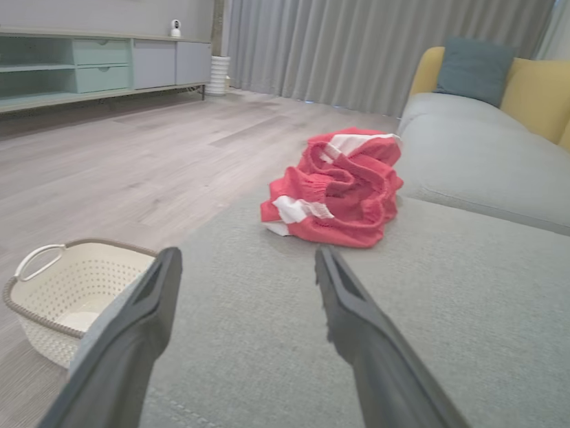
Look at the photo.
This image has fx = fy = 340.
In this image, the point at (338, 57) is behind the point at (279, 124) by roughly 1.01 m.
